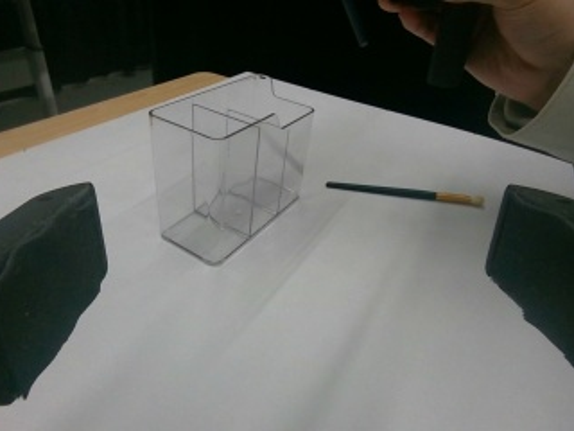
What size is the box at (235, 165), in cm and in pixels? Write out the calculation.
Actual size ≈ 12.9 cm
Endpoints: (228, 83), (242, 244)
Size in pixels = √((242 - 228)² + (244 - 83)²) = 162 px
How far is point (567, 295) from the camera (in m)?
0.07
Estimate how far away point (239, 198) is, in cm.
27.2
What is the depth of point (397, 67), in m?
0.81
